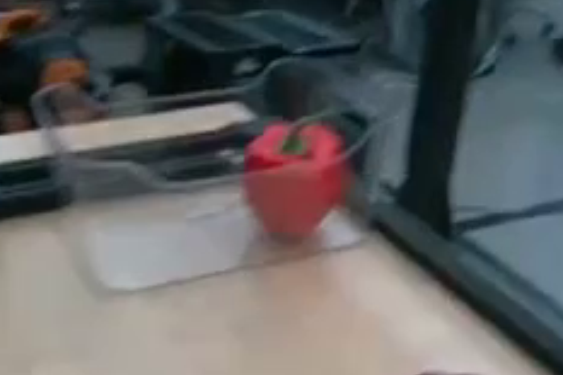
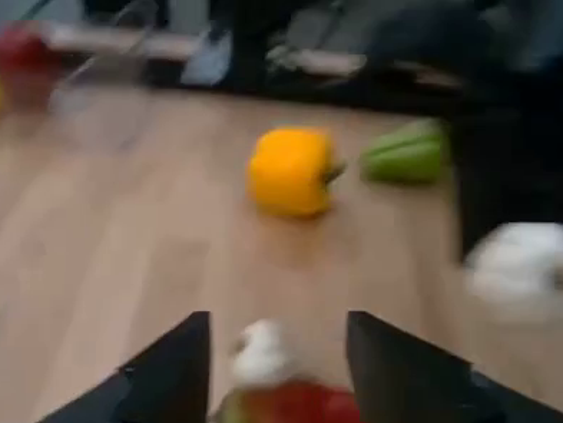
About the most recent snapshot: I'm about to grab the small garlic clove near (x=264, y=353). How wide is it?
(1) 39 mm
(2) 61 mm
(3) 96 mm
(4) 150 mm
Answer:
1
